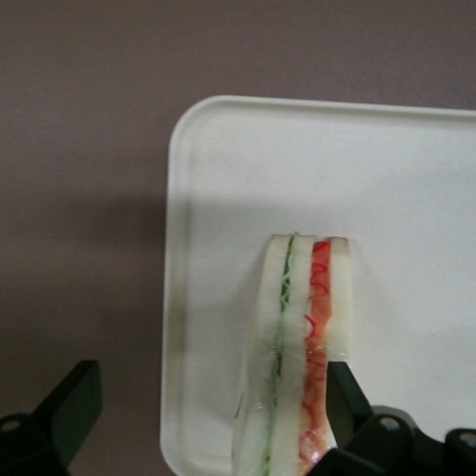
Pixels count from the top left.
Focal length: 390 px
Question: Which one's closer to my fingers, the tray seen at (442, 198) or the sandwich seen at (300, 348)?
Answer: sandwich

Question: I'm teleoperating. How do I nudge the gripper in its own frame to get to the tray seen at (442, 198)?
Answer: 133 mm to the right; 67 mm up; 81 mm forward

